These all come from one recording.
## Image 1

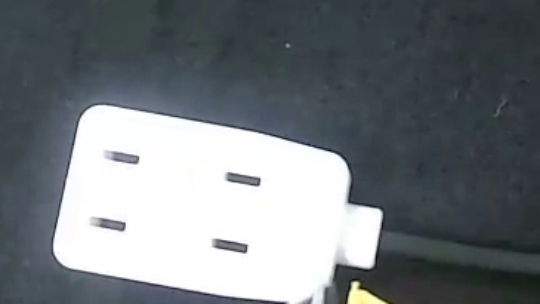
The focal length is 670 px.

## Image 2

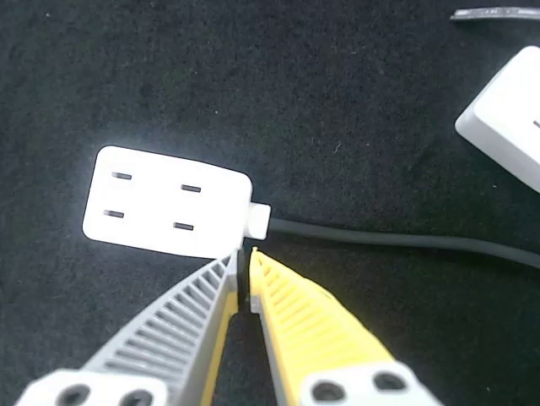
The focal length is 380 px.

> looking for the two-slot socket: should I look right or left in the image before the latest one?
Left.
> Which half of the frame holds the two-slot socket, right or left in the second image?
Left.
